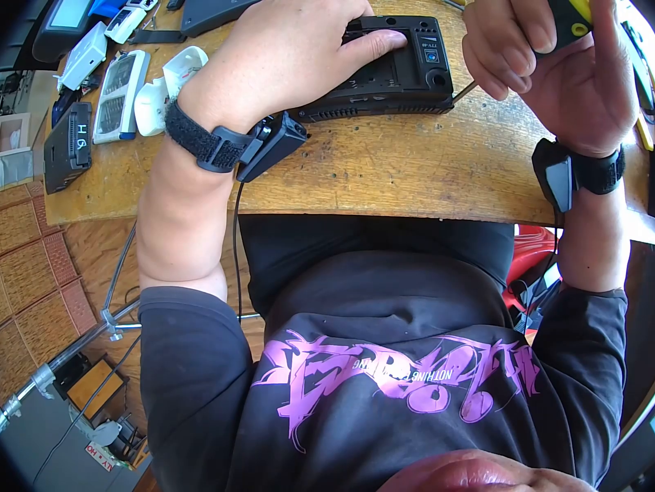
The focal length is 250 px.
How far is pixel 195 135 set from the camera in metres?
0.13

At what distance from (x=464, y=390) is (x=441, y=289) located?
13.6cm

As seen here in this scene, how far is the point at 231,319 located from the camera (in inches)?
11.24

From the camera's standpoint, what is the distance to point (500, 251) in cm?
38.5

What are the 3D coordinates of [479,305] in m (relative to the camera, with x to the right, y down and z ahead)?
(0.215, 0.084, 0.302)

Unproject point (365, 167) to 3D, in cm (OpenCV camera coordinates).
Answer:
(3.7, -7.7, 23.5)

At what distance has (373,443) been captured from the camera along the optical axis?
16.5 cm

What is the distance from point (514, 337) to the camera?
0.821ft

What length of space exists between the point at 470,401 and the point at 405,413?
0.245 ft

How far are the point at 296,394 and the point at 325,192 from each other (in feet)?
0.69

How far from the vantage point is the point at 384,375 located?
23.9 cm

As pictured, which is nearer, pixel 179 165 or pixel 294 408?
pixel 179 165

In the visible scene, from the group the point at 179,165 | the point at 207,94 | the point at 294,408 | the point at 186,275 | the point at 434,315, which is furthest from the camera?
the point at 434,315

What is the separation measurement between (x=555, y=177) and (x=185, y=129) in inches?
10.57

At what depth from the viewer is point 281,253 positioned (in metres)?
0.44

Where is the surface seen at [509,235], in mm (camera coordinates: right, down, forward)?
(353, -21, 395)

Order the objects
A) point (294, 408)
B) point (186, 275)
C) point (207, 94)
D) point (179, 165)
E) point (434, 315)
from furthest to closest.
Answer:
point (434, 315)
point (186, 275)
point (294, 408)
point (179, 165)
point (207, 94)

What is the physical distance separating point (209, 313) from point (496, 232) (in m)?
0.47

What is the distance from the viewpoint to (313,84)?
0.14 meters

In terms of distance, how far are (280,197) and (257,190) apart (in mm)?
28

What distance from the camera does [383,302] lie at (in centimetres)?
29.7

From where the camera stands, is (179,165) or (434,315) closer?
(179,165)
